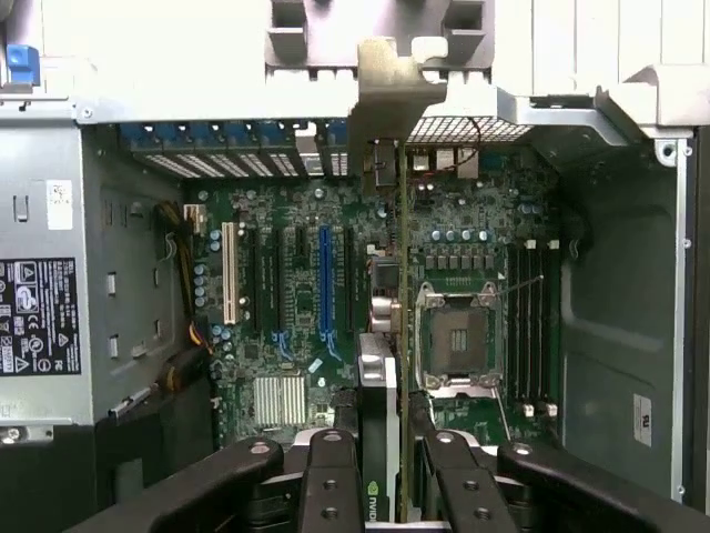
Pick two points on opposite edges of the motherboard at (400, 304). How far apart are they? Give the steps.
Physical size ≈ 31.0 cm
Edges: (206, 324), (559, 288)
Size in pixels = √((559 − 206)² + (324 − 288)²) = 355 px
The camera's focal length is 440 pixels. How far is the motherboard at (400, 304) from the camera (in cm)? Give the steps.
Distance from the camera = focal length × physical size ÷ size in pixels = 440 × 31.0 ÷ 355 = 38.4 cm
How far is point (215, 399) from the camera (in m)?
0.383
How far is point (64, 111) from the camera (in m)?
0.228
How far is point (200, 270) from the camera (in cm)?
37.4
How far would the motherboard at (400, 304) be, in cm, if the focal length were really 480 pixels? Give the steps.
Distance from the camera = focal length × physical size ÷ size in pixels = 480 × 31.0 ÷ 355 = 41.9 cm
